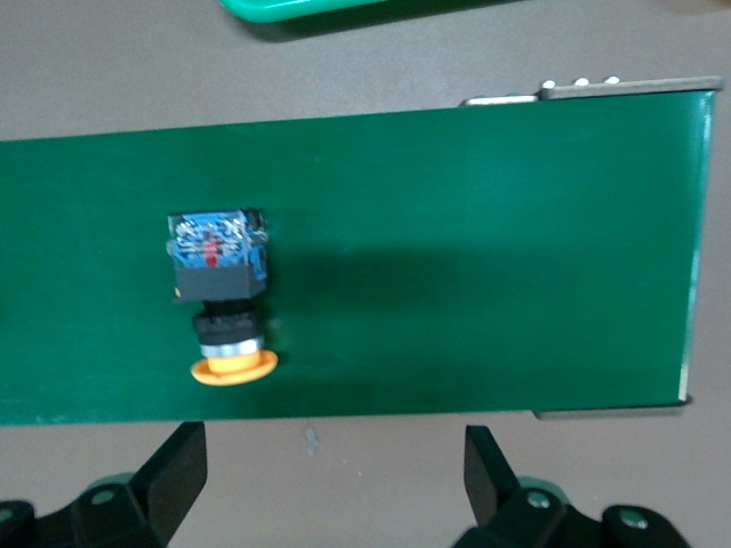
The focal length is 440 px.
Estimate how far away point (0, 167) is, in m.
0.208
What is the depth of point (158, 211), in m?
0.209
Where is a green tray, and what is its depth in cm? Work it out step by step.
Location: (473, 257)
Edge pixels: (352, 116), (363, 413)
Span in the image = √((363 - 352)² + (413 - 116)²) = 297 px
Physical span ≈ 14.3 cm
Depth = focal length · physical span / span in the image = 440 · 14.3 / 297 = 21.2 cm
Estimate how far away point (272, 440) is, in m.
0.315
